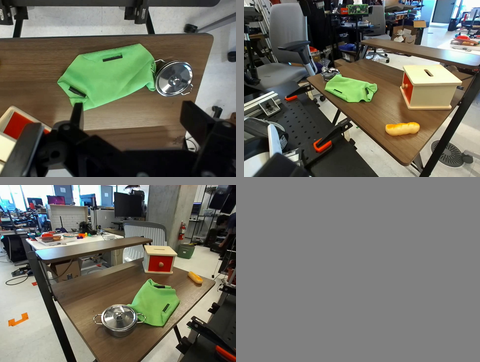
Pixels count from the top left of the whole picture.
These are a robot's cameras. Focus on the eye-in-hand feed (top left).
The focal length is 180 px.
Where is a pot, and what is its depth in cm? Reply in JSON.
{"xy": [173, 78], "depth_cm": 44.0}
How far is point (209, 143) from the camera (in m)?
0.091
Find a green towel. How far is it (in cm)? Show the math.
Pixel: (107, 76)
Opposite edges: (61, 88), (155, 61)
Span in pixels = √((155 − 61)² + (88 − 61)²) = 98 px
Physical span ≈ 24.7 cm
Distance = focal length × physical span ÷ span in pixels = 180 × 24.7 ÷ 98 = 45.4 cm
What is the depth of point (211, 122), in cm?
12.5
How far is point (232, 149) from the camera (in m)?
0.087
